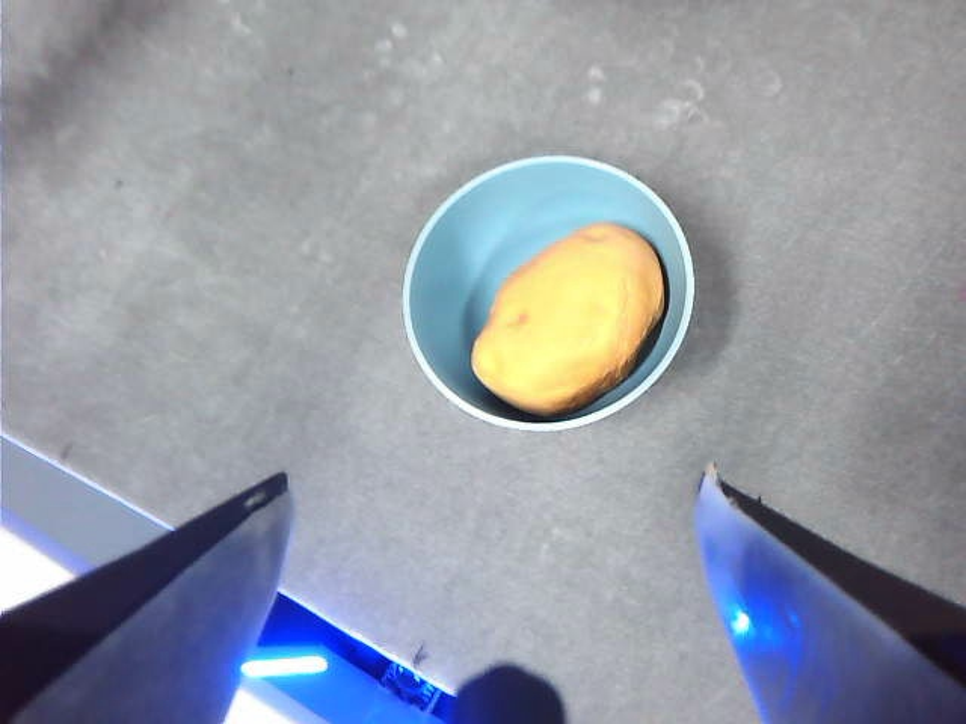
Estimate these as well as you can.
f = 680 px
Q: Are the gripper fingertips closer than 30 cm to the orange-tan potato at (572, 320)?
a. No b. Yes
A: b
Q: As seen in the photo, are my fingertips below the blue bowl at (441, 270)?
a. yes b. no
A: a
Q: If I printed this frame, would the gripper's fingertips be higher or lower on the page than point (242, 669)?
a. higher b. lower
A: a
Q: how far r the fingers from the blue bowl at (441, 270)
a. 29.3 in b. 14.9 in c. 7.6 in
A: c
